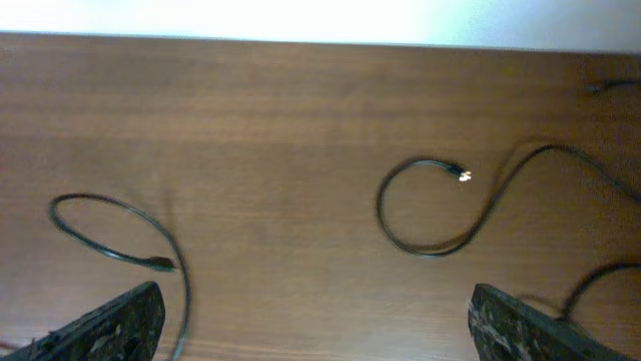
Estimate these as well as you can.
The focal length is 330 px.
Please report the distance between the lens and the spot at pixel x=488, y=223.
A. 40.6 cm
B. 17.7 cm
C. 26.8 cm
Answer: A. 40.6 cm
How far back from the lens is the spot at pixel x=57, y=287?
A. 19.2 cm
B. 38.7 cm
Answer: B. 38.7 cm
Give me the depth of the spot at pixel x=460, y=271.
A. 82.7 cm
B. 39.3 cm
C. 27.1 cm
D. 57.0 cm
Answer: B. 39.3 cm
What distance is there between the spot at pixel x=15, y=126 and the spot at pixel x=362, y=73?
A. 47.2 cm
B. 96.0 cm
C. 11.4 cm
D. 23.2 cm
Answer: A. 47.2 cm
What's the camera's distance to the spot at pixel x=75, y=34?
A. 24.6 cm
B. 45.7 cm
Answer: B. 45.7 cm
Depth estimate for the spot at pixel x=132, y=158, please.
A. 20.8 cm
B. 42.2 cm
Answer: B. 42.2 cm
